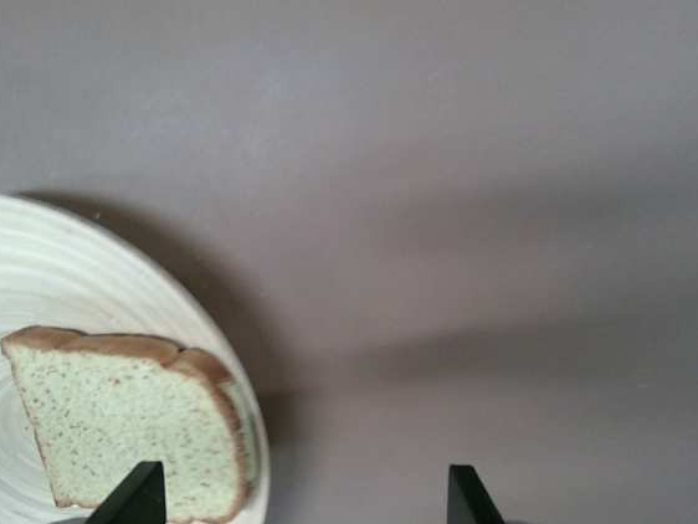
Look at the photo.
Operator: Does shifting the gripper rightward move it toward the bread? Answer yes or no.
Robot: No.
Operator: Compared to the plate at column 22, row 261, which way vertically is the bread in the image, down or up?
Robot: down
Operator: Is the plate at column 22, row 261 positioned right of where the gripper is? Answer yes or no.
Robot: No.
